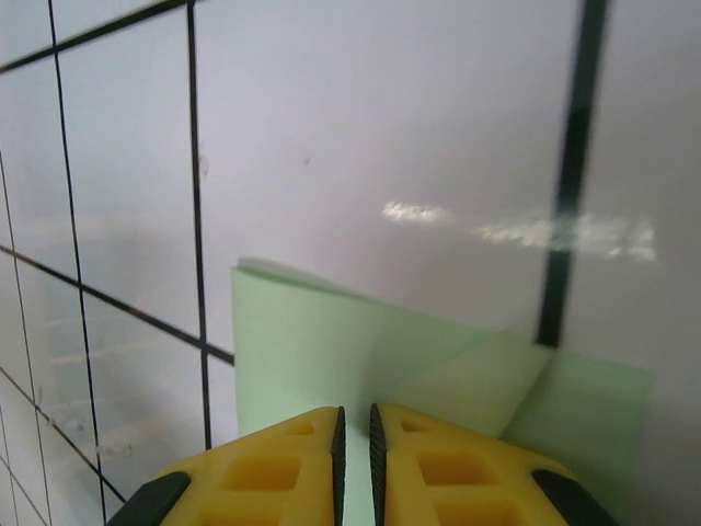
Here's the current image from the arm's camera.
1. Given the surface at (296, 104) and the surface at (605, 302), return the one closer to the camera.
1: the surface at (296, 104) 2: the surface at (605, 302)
2
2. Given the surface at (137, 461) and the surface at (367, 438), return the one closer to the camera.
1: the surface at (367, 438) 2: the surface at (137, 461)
1
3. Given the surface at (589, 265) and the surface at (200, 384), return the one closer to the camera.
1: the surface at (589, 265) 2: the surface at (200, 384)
1
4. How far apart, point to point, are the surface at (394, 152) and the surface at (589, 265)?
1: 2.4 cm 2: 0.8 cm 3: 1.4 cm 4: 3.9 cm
4
